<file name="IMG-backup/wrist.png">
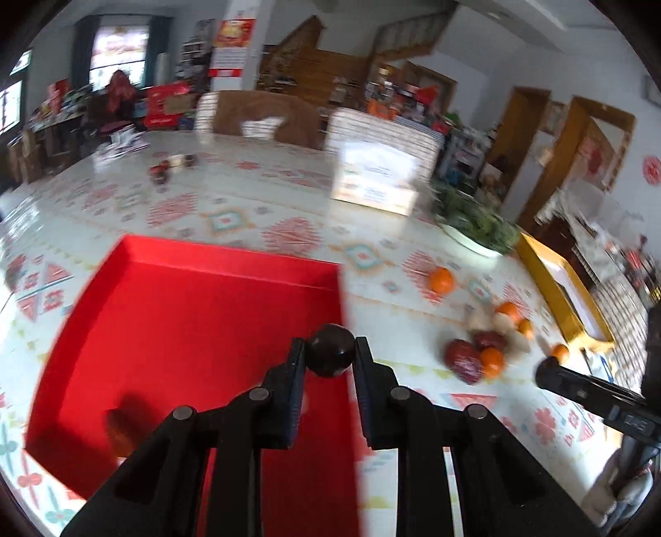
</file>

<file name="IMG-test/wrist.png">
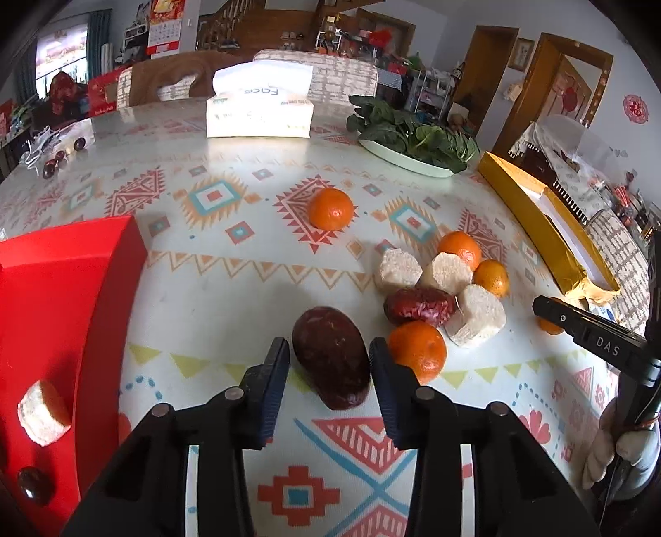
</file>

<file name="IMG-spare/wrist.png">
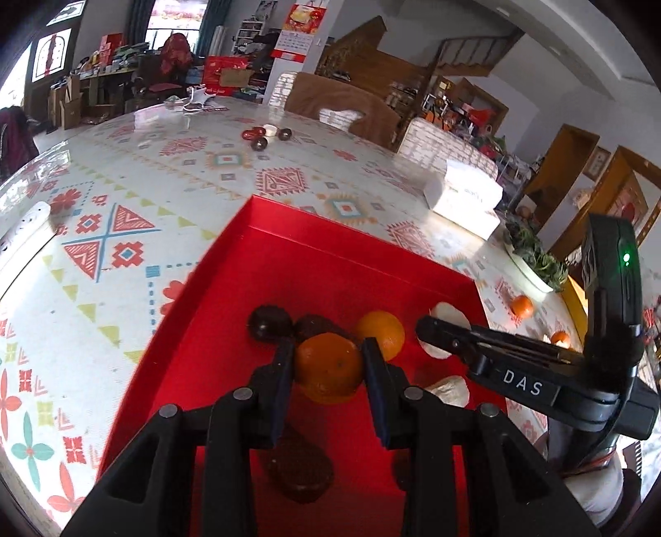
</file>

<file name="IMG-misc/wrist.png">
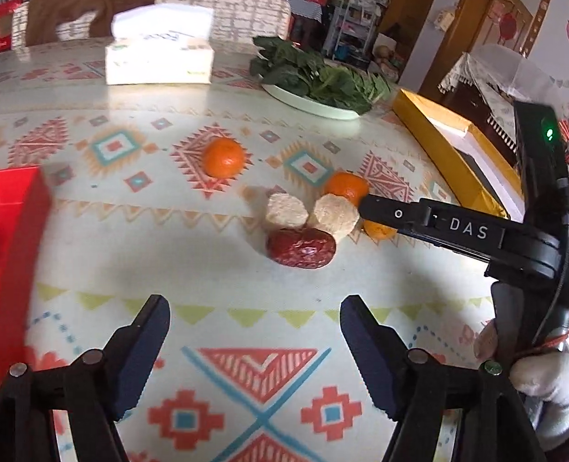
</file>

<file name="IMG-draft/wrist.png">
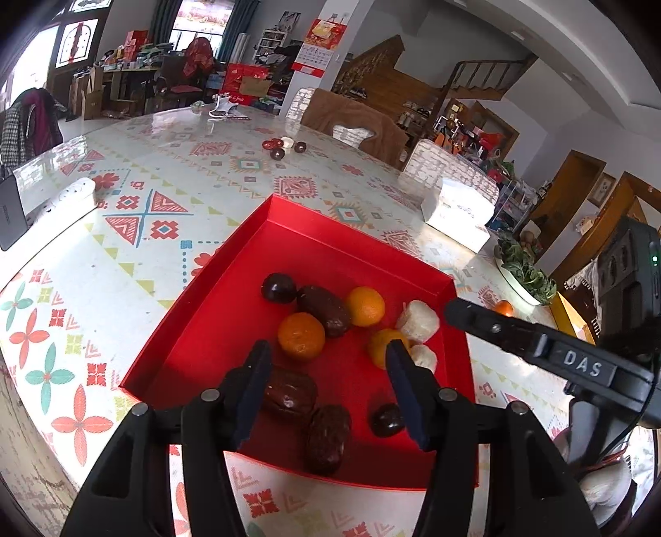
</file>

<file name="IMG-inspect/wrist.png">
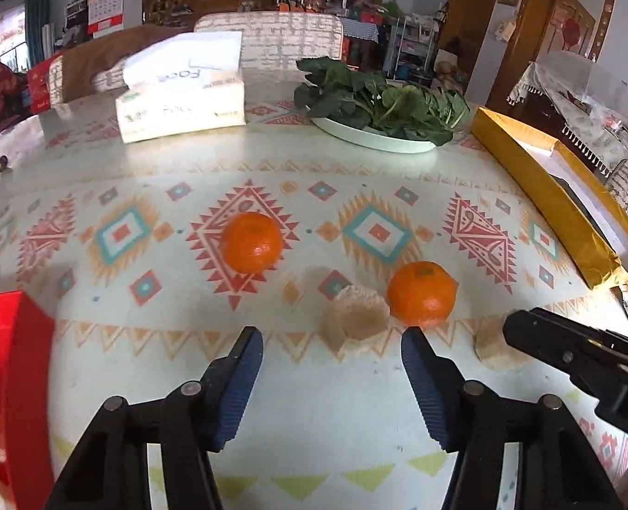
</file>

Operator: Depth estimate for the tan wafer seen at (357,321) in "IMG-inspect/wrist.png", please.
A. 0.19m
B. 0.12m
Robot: B. 0.12m
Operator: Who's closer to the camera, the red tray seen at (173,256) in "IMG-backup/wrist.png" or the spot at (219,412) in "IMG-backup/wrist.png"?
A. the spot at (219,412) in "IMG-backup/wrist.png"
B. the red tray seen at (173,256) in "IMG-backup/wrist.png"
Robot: A. the spot at (219,412) in "IMG-backup/wrist.png"
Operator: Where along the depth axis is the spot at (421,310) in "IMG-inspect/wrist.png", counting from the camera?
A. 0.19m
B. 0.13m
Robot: B. 0.13m
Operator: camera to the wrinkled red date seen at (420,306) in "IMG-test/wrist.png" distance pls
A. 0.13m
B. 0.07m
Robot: A. 0.13m
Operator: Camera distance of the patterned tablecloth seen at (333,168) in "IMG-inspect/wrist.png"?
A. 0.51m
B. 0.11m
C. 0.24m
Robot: C. 0.24m
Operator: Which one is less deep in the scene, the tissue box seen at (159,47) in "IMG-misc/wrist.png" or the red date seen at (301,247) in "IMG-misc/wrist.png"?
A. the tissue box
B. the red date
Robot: B. the red date
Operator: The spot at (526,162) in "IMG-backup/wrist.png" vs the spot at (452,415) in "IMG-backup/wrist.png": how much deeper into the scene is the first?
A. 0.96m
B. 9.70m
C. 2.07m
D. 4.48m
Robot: C. 2.07m
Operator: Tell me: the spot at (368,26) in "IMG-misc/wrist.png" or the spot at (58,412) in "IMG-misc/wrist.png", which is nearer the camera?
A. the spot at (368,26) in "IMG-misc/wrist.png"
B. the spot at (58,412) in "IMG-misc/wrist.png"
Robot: B. the spot at (58,412) in "IMG-misc/wrist.png"
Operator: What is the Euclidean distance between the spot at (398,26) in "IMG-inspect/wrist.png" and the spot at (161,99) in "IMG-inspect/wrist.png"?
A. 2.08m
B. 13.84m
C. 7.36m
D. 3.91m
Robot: D. 3.91m
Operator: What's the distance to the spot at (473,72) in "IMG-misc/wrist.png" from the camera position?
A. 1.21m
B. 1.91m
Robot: A. 1.21m
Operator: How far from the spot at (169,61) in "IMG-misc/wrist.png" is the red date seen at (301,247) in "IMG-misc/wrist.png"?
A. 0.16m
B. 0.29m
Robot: B. 0.29m
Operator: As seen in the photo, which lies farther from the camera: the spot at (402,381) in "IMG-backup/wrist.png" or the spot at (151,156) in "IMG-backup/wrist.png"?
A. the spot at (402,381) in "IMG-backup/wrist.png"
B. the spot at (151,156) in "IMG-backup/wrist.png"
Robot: B. the spot at (151,156) in "IMG-backup/wrist.png"
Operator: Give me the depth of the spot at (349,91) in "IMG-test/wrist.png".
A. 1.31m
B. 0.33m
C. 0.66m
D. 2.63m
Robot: C. 0.66m
